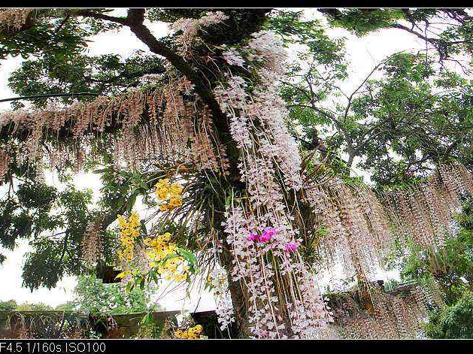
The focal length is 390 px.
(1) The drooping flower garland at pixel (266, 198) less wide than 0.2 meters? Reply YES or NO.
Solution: NO
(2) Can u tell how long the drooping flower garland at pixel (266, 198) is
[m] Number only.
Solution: 1.65
